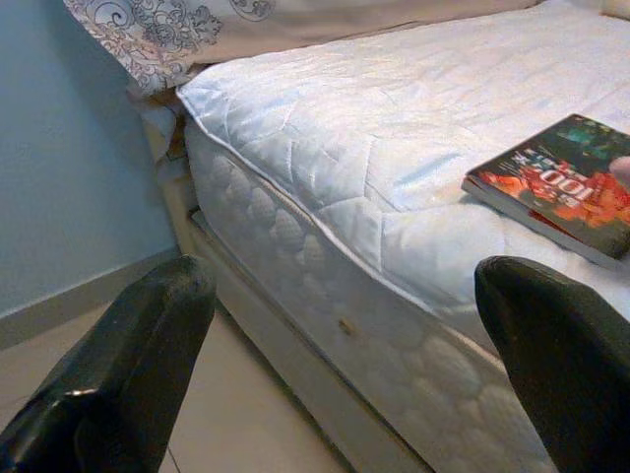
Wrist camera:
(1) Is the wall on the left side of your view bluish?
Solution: Yes, the wall on the left looks bluish.
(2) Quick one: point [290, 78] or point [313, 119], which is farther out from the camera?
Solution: point [290, 78]
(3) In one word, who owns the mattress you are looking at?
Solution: Unknown; I can't tell from a photo.
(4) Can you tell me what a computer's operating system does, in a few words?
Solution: Manages hardware and runs programs
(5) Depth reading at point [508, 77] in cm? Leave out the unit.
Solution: 63.6
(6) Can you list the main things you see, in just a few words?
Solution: Bed, mattress, book, patterned pillow, wall, tiled floor, gripper fingers
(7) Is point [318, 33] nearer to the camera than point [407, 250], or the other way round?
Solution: point [407, 250]
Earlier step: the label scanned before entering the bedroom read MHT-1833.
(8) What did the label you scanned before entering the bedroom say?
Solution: The label read MHT-1833.
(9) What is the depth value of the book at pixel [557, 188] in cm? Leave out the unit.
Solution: 34.2
